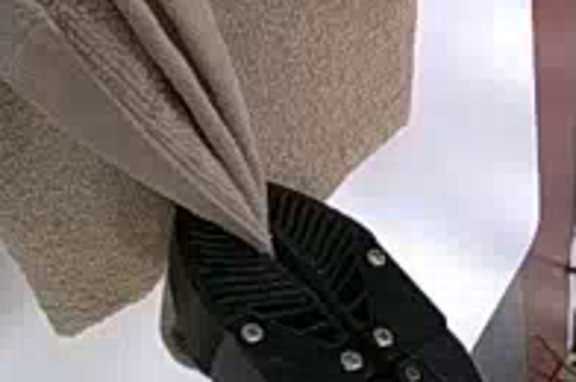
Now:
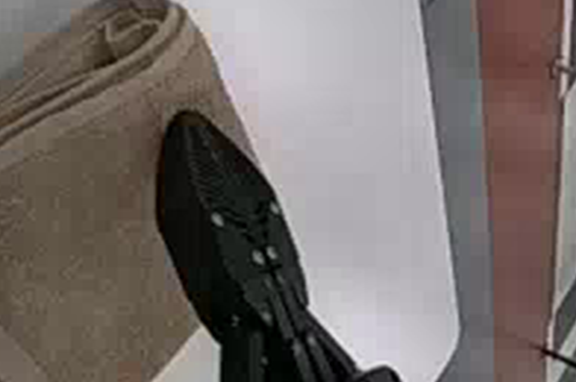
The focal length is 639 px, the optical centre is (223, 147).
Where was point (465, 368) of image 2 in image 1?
hidden
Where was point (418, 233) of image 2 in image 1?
[507, 95]
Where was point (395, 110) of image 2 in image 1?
out of view
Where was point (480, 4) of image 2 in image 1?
out of view
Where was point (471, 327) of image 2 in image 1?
hidden
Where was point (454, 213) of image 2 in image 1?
hidden
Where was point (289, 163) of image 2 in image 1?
out of view
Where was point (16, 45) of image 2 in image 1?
out of view
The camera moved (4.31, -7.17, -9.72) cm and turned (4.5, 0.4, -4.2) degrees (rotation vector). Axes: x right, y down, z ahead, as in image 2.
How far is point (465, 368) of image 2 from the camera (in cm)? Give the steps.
In image 1: hidden, so can't triangulate
Estimated depth ≈ 370.8 cm
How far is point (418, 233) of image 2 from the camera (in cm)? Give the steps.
In image 1: (507, 95)
Lens distortion: small
Without the rotation = (507, 95) rotated by (-4.5, -0.4, 4.2) degrees = (502, 166)
Shift in x = 502 - 418 = 84 px
Pixels from centre = 502 - 223 = 279 px
Depth = (focal length × move right - pixels from centre × move ahead) / shift = (639 × 4.31 - 279 × (-9.72)) / 84 = (2754.09 - (-2711.88)) / 84 = 5465.97 / 84 = 65.1 cm
